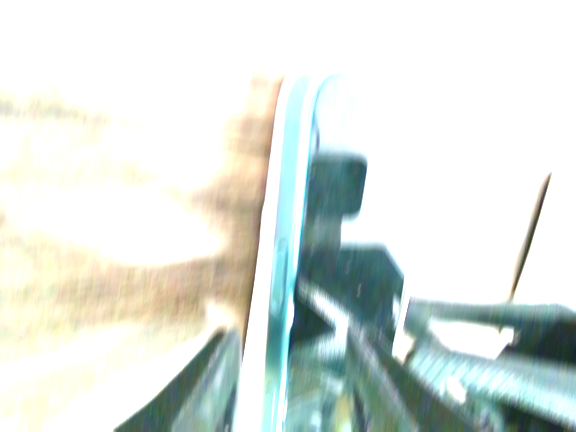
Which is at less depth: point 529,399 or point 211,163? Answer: That would be point 211,163.
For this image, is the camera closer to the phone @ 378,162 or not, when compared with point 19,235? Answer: no
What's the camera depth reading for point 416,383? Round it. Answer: 6cm from the camera.
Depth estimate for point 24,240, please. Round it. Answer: About 7cm.
